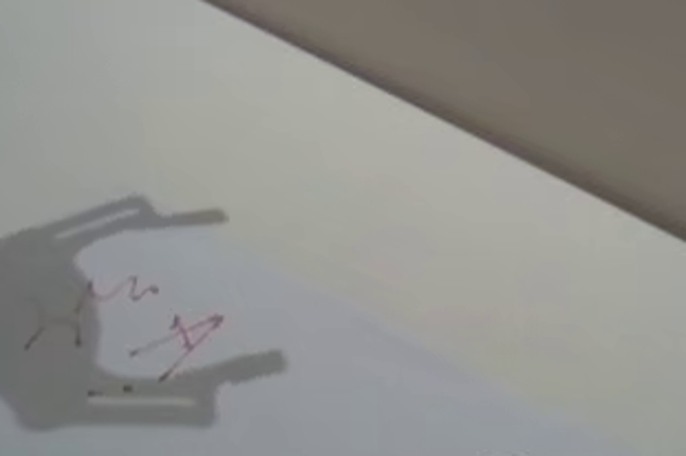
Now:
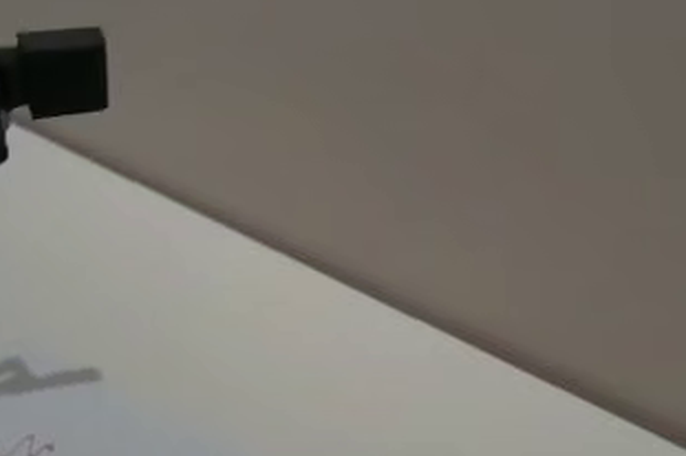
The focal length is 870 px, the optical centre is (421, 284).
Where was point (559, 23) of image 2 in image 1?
out of view
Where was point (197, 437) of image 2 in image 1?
[325, 286]
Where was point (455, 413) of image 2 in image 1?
[604, 282]
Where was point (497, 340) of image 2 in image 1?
[648, 213]
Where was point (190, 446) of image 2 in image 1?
[318, 294]
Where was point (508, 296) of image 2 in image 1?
[665, 163]
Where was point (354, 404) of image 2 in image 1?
[493, 265]
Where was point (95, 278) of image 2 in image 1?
[221, 122]
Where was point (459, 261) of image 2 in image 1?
[613, 122]
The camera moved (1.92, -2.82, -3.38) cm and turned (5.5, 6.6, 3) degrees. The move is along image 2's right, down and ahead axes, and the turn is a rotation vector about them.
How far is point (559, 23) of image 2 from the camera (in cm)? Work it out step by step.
Match in image 1: out of view, so can't triangulate
Estimated depth ≈ 38.4 cm
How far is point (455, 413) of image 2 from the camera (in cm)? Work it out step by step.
Match in image 1: (604, 282)
Lens distortion: small
Without the rotation = (604, 282) rotated by (-5.5, -6.6, -3) degrees = (504, 358)
Shift in y = 358 - 413 = -55 px
Pixels from centre = 358 - 284 = 74 px
Depth = (focal length · move down - pixels from centre · move ahead) / shift = (870 · (-2.82) - 74 · (-3.38)) / (-55) = (-2453.4 - (-250.12)) / (-55) = -2203.28 / (-55) = 40.1 cm
